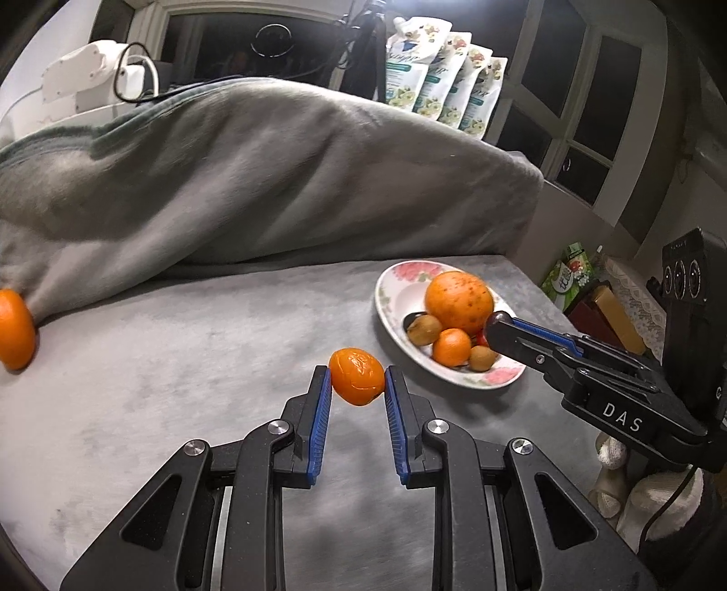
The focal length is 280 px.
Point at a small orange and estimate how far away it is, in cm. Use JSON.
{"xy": [357, 376], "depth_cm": 11.9}
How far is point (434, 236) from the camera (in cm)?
39.2
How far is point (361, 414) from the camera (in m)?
0.200
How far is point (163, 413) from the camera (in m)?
0.153
